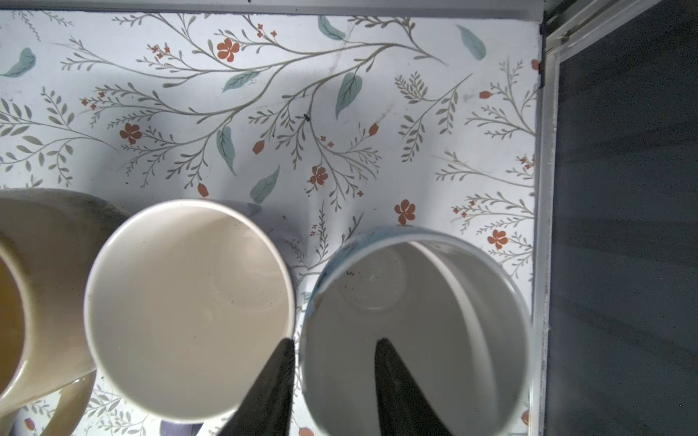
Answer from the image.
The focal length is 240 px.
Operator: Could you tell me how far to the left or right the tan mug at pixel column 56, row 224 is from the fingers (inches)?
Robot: left by 5.0
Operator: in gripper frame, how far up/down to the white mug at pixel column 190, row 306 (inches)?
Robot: down by 1.1
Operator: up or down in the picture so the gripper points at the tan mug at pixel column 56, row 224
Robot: up
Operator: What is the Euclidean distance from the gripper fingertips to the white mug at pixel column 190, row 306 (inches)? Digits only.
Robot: 4.1
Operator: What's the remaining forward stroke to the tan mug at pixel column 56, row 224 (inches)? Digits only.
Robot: 1.5
